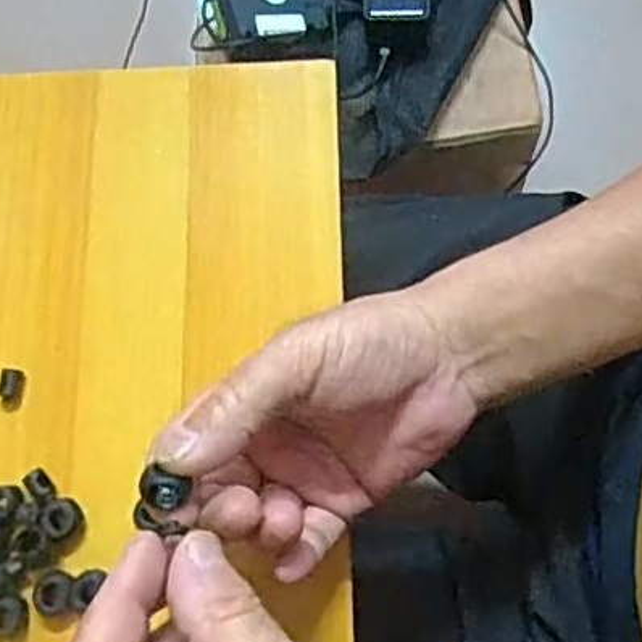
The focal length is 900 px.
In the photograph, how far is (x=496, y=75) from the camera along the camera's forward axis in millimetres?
759

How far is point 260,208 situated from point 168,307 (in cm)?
6.6

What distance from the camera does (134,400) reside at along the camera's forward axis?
0.45 m

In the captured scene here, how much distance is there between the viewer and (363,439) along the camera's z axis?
375mm

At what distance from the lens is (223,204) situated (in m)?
0.46

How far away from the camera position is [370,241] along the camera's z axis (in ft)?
1.89

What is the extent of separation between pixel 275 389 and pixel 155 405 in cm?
12.9

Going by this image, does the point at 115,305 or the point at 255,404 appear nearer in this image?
the point at 255,404

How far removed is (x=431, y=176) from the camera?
0.85 meters

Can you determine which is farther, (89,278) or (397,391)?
(89,278)

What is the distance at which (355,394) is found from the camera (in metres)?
0.35

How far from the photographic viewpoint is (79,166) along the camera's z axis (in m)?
0.47

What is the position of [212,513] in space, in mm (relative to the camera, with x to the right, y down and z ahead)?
(-37, 66, 339)

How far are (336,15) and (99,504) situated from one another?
47.4 cm

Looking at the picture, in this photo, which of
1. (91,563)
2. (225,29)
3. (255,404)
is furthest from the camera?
(225,29)

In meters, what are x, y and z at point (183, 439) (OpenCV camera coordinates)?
(-0.047, 0.040, 0.332)

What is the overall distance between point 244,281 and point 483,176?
470 millimetres

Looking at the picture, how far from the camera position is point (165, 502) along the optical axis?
0.33 meters

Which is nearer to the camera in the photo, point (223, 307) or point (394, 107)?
point (223, 307)

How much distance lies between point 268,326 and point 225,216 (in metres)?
0.06

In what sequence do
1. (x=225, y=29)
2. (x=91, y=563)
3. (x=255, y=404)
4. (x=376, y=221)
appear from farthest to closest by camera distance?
(x=225, y=29) → (x=376, y=221) → (x=91, y=563) → (x=255, y=404)

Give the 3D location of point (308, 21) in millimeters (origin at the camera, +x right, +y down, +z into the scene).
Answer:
(-11, -250, 730)

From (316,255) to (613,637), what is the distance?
24.2cm
